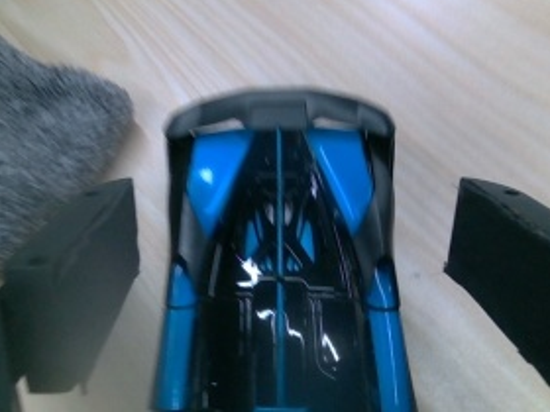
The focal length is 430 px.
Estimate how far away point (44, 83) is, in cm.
16.4
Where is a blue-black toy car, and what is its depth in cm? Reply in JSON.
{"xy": [281, 336], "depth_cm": 10.3}
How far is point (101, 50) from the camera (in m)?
0.19
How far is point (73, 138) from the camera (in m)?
0.16
